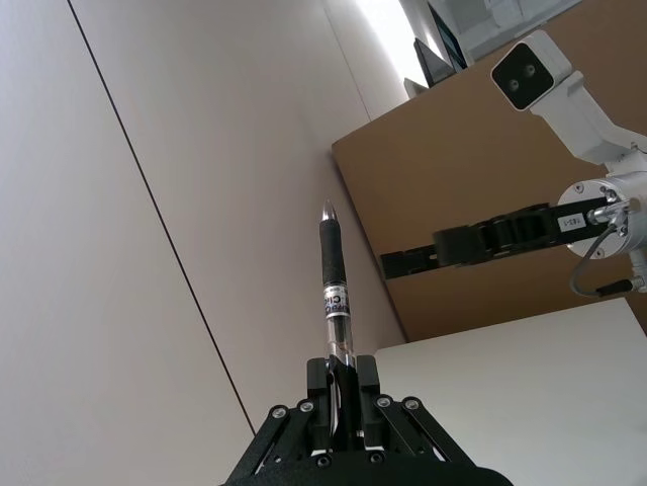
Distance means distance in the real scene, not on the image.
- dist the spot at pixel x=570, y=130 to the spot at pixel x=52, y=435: 527mm
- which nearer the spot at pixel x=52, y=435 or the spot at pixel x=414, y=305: the spot at pixel x=52, y=435
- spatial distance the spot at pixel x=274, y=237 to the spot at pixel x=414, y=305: 485mm
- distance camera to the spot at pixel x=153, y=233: 541mm
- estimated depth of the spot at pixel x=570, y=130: 304mm
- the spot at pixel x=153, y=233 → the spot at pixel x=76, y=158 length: 129mm
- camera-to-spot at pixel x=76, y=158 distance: 482mm
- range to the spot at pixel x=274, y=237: 757mm
